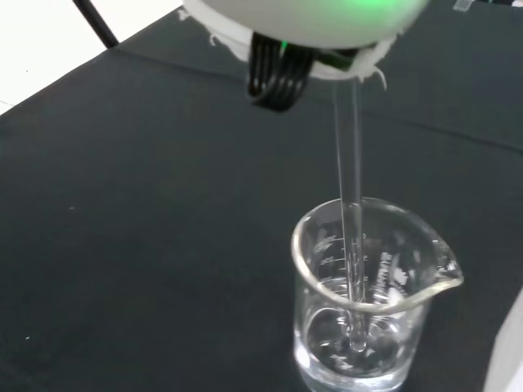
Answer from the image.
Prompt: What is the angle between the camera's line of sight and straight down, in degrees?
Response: 48

